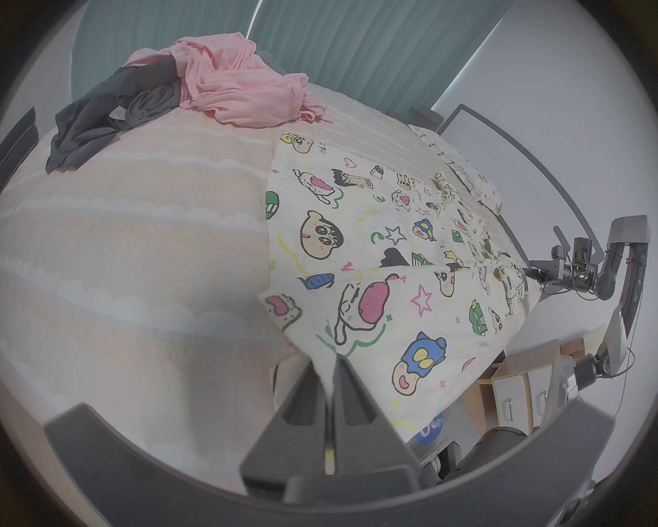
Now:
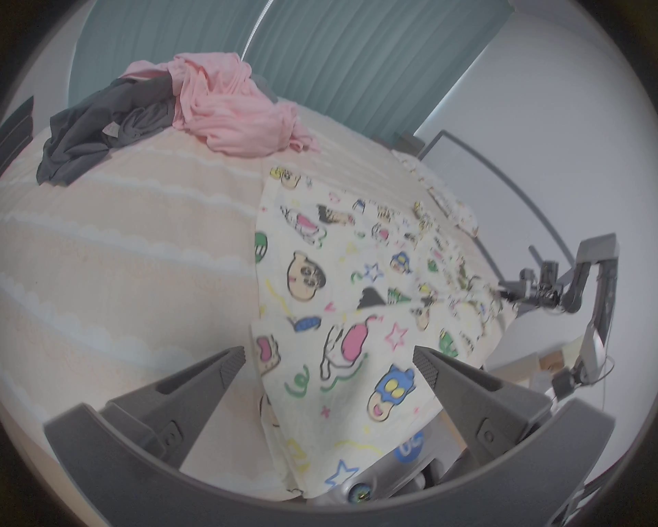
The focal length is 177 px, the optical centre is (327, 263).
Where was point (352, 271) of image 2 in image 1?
[371, 232]
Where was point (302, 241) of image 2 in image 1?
[317, 201]
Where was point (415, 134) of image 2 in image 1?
[433, 108]
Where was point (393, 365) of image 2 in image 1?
[421, 333]
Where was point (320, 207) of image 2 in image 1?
[335, 171]
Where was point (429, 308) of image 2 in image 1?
[455, 274]
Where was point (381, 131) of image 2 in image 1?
[396, 107]
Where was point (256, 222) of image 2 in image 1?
[267, 183]
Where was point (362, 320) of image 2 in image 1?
[382, 278]
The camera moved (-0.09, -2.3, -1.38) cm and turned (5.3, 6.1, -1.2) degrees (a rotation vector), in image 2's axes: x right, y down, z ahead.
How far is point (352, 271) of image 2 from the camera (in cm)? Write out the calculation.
Same point in image 1: (371, 232)
Lens distortion: small
Corrected for the turn = (371, 232) rotated by (-5.3, -6.1, 1.2) degrees = (351, 250)
Shift in y = 250 - 271 = -21 px
Pixels from centre = 250 - 263 = -13 px
Depth = (focal length × move down - pixels from centre × move ahead) / shift = (177 × (-2.3) - (-13) × (-1.38)) / (-21) = (-407.1 - 17.94) / (-21) = -425.04 / (-21) = 20.2 cm
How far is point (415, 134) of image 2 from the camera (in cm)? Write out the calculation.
Same point in image 1: (433, 108)
Lens distortion: too large to triangulate
Estimated depth ≈ 144.3 cm
